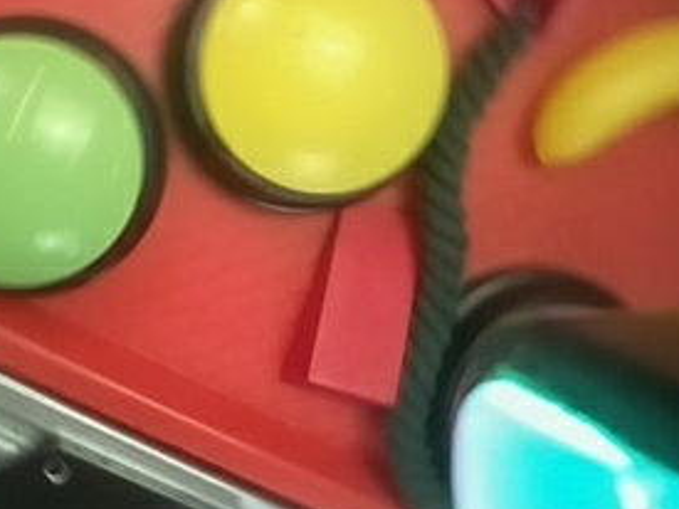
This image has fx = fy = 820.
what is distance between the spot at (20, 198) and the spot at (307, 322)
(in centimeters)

approximately 10.1 centimeters

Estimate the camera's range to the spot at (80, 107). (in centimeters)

approximately 21.3 centimeters

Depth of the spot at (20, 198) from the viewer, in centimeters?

approximately 21.3 centimeters

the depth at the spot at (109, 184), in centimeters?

approximately 22.0 centimeters

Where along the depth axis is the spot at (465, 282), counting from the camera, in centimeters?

approximately 28.3 centimeters

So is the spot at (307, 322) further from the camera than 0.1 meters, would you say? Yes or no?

yes

